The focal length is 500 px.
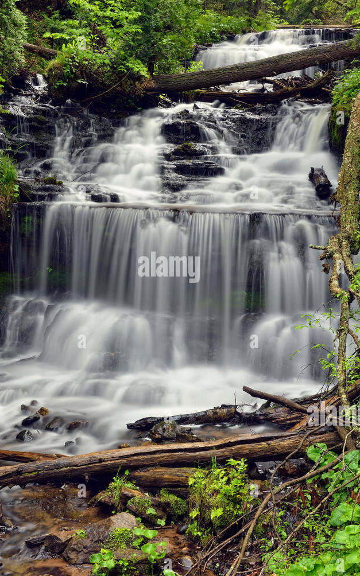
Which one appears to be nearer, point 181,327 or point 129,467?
point 129,467

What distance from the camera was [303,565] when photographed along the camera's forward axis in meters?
2.96

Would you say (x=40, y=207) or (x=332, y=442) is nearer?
(x=332, y=442)

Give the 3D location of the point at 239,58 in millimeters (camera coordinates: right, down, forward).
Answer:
(2143, -8337, 18257)

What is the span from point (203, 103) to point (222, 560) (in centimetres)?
1316

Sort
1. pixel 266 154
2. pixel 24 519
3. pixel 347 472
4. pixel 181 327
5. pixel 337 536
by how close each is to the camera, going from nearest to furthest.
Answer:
pixel 337 536, pixel 347 472, pixel 24 519, pixel 181 327, pixel 266 154

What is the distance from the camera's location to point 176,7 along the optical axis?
14615 mm

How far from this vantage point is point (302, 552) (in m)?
3.29

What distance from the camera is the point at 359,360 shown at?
461 centimetres

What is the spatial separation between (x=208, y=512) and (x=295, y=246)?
229 inches

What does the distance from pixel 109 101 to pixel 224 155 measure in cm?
385

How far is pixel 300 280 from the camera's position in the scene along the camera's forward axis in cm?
898

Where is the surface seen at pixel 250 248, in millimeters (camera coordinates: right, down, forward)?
(1292, -720, 9168)

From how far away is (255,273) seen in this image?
910cm

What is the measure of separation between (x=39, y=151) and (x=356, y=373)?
387 inches

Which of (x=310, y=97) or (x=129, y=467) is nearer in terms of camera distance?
(x=129, y=467)

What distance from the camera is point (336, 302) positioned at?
28.4ft

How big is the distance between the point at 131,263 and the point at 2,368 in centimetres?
302

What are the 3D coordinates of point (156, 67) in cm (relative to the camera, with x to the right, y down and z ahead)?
(-71, -655, 1488)

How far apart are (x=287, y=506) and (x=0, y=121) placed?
11.1 meters

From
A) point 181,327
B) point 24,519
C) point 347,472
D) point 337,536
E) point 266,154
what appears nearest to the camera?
point 337,536

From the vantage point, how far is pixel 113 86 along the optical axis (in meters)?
13.6

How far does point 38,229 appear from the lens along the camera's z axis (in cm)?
989
